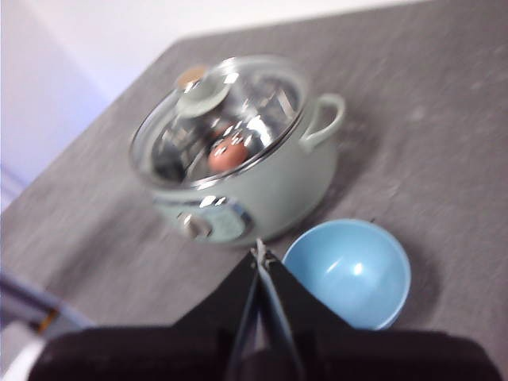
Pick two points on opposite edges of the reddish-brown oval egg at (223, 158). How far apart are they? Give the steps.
Actual span ≈ 5.5 cm
Edges: (212, 169), (242, 142)
Span in pixels = √((242 - 212)² + (169 - 142)²) = 40 px
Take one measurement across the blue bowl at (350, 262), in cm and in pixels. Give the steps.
Actual span ≈ 11.5 cm
Edges: (310, 230), (402, 306)
Span in pixels = √((402 - 310)² + (306 - 230)²) = 119 px
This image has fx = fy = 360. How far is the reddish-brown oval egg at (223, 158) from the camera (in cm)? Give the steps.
Depth = focal length × actual span / span in pixels = 360 × 5.5 / 40 = 49.5 cm
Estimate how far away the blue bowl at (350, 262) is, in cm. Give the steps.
Depth = focal length × actual span / span in pixels = 360 × 11.5 / 119 = 34.8 cm
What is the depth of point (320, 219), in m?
0.450
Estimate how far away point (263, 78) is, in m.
0.484
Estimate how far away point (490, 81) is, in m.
0.485
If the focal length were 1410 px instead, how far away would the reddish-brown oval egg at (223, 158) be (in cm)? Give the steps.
Depth = focal length × actual span / span in pixels = 1410 × 5.5 / 40 = 193.9 cm
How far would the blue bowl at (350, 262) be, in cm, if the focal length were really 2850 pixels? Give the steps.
Depth = focal length × actual span / span in pixels = 2850 × 11.5 / 119 = 275.4 cm
